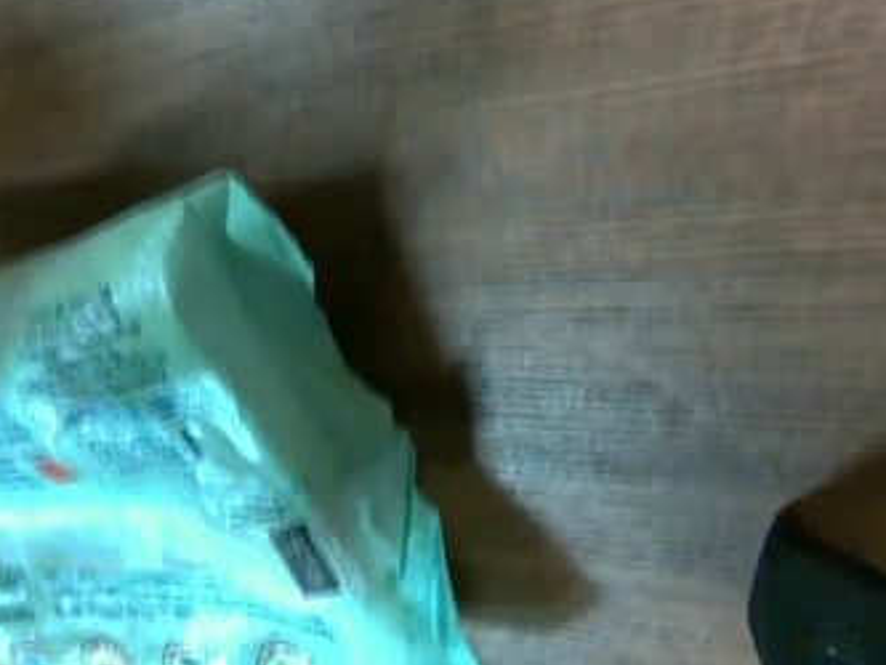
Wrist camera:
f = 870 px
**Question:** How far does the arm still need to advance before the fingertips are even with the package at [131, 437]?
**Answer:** 13 millimetres

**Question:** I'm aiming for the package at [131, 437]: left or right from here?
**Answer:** Left

